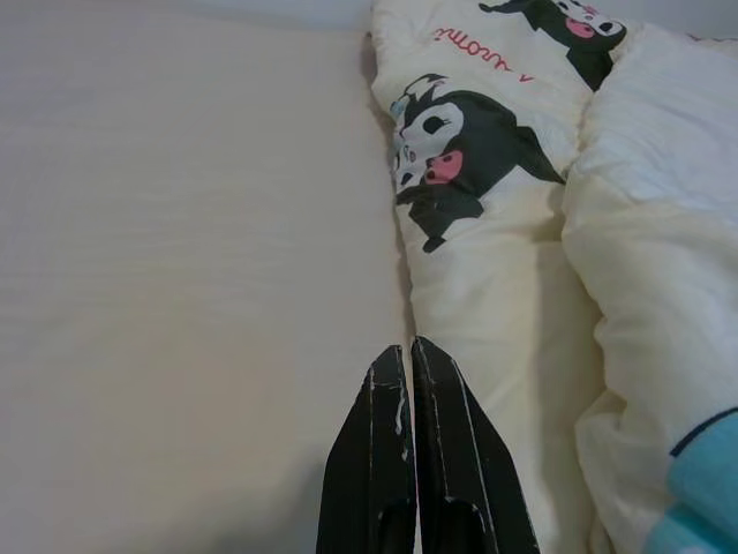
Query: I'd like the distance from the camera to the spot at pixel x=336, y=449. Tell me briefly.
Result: The camera is 7.7 centimeters from the spot at pixel x=336, y=449.
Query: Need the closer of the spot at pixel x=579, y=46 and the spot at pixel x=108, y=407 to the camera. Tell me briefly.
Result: The nearer one is the spot at pixel x=108, y=407.
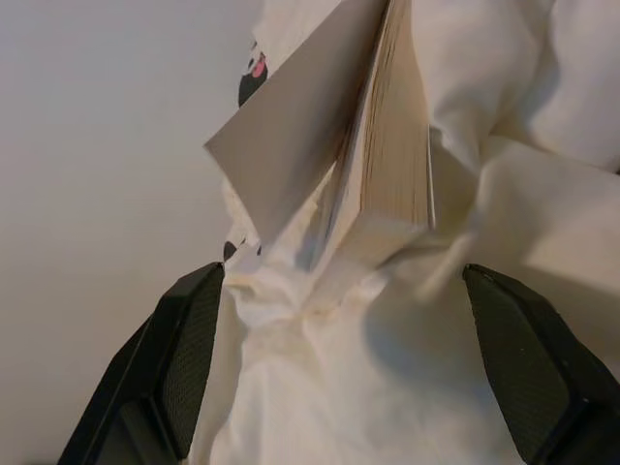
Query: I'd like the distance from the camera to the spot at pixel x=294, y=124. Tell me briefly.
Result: The camera is 12.8 centimeters from the spot at pixel x=294, y=124.
